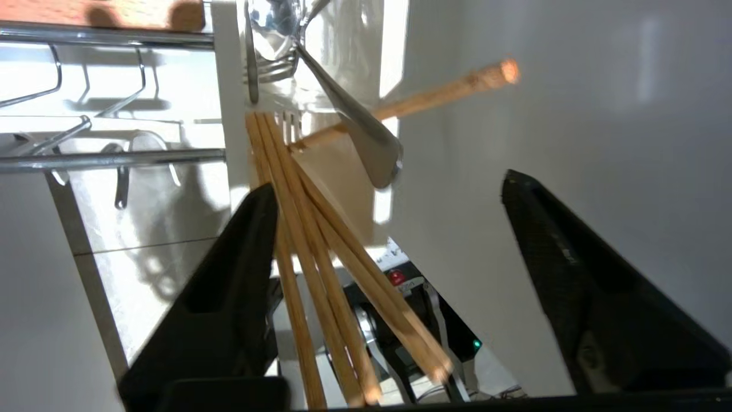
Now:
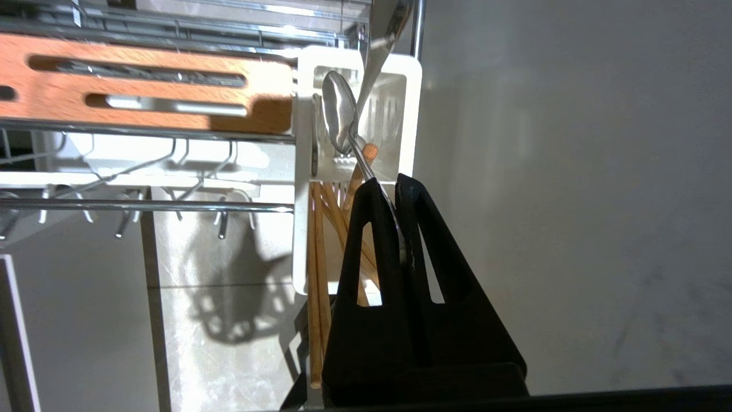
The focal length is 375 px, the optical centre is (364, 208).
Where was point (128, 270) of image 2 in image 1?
[41, 240]
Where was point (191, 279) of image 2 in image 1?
[129, 240]
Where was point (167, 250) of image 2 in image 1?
[93, 211]
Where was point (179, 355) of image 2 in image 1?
[131, 321]
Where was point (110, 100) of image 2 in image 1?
out of view
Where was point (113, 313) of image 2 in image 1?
[29, 294]
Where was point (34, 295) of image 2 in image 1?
out of view
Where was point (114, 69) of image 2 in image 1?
out of view
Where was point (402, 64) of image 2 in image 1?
out of view
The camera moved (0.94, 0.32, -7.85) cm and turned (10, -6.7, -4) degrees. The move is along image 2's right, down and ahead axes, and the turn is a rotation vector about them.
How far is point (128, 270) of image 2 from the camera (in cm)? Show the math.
Same point in image 1: (41, 240)
Lens distortion: small
With the camera's turn undone = (41, 240) rotated by (-10, 6.7, 4) degrees = (101, 282)
Disparity in x = 101 − 128 = -27 px
Pixels from centre = 101 − 364 = -263 px
Depth = (focal length × move right − pixels from centre × move ahead) ÷ disparity = (375 × 0.94 − (-263) × (-7.85)) ÷ (-27) = (352.5 − 2064.55) ÷ (-27) = -1712.05 ÷ (-27) = 63.4 cm
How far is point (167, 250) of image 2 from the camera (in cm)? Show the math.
Same point in image 1: (93, 211)
Lens distortion: small
With the camera's turn undone = (93, 211) rotated by (-10, 6.7, 4) degrees = (150, 258)
Disparity in x = 150 − 167 = -17 px
Pixels from centre = 150 − 364 = -214 px
Depth = (focal length × move right − pixels from centre × move ahead) ÷ disparity = (375 × 0.94 − (-214) × (-7.85)) ÷ (-17) = (352.5 − 1679.9) ÷ (-17) = -1327.4 ÷ (-17) = 78.1 cm
